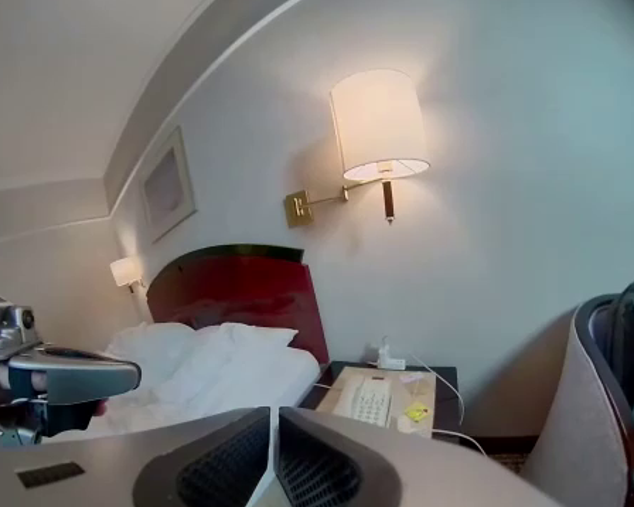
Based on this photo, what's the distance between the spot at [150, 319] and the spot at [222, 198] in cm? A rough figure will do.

185 centimeters.

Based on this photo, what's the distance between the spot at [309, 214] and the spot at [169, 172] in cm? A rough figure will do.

115 centimeters.

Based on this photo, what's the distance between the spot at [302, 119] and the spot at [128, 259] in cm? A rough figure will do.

214 centimeters.

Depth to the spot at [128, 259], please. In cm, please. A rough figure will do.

171 centimeters.

